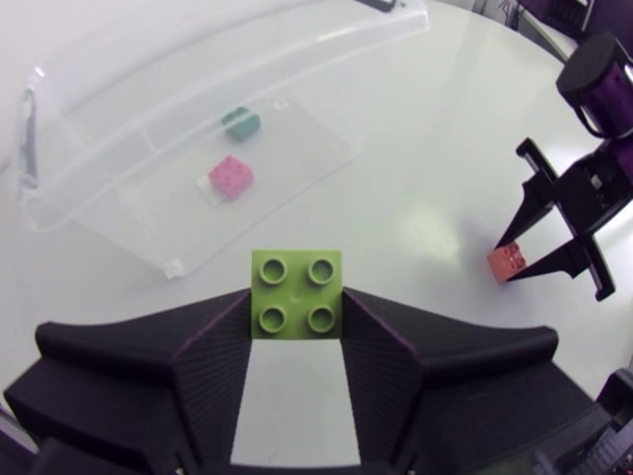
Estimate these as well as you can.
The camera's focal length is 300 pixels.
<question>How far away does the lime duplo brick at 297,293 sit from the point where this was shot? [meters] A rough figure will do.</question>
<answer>Around 0.11m.</answer>
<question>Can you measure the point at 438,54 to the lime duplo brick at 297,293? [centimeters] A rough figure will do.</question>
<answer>Around 53cm.</answer>
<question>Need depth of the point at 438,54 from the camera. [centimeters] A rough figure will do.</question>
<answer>Around 43cm.</answer>
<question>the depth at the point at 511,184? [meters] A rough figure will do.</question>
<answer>Around 0.31m.</answer>
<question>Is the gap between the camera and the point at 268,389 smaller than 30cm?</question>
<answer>Yes.</answer>
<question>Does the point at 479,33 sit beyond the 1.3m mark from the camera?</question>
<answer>No.</answer>
